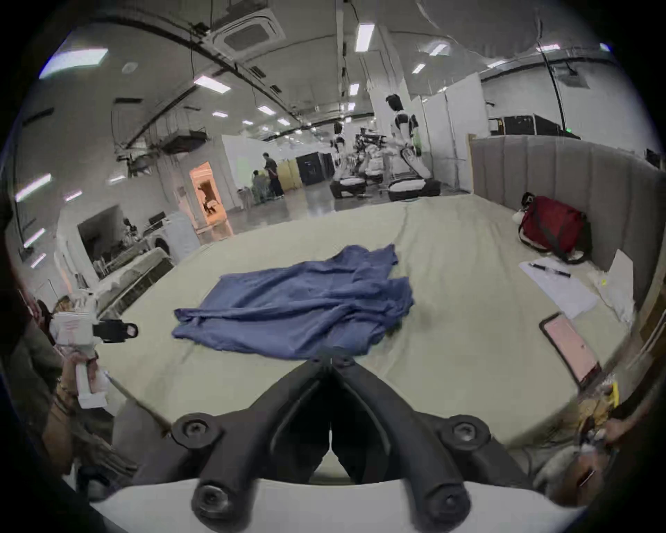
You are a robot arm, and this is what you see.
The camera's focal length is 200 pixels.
Q: Report the depth value at the surface at (424, 119). No need to be exact.
A: roughly 301 cm
Q: Please compute the straight-line distance between the surface at (441, 259) and the surface at (371, 303). No need to be exact.
A: roughly 25 cm
Q: Would you say the surface at (477, 264) or the surface at (432, 376) is farther from the camera?
A: the surface at (477, 264)
Q: From the surface at (357, 336), how far is the surface at (424, 119)? No need to be exact.
A: roughly 452 cm
Q: How far from the camera would you say the surface at (227, 248) is? No need to be exact.
A: roughly 103 cm
